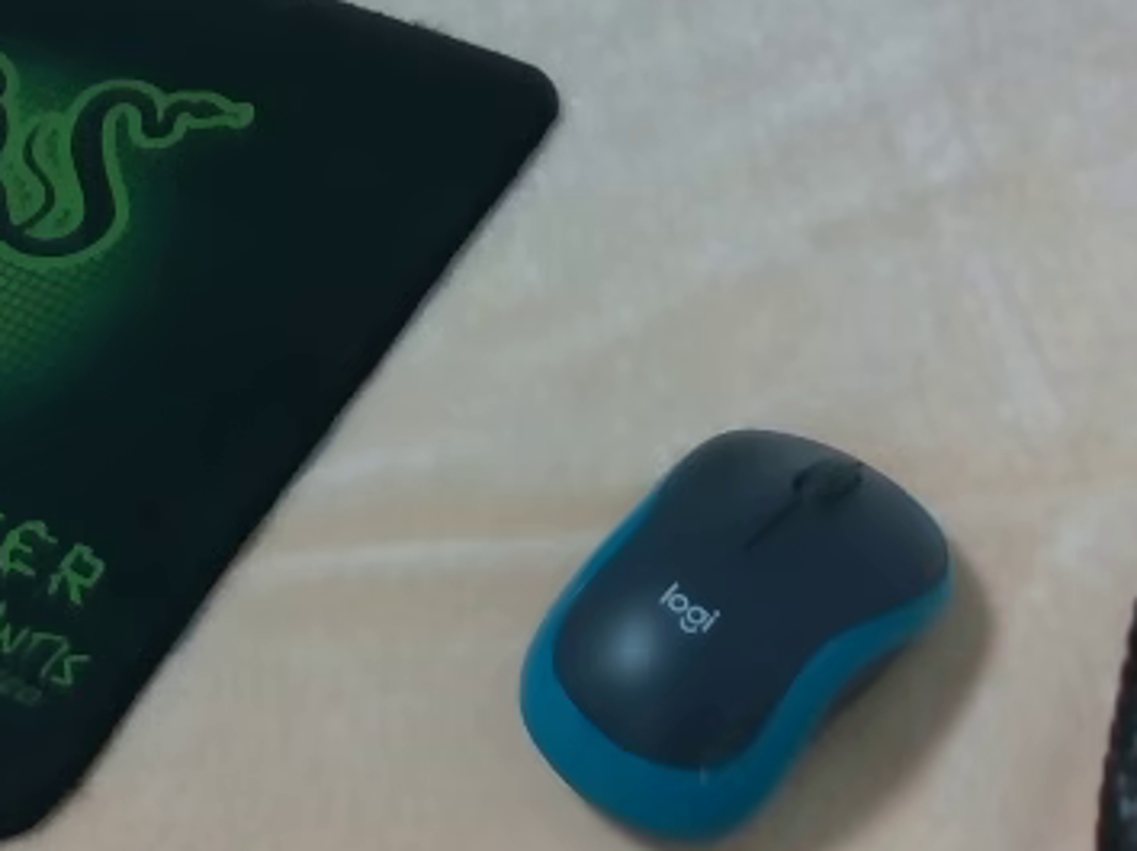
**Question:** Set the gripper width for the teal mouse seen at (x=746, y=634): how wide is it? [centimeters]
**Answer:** I'd put it at 5.4cm.

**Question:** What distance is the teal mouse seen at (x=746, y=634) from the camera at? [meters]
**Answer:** Roughly 0.365m.

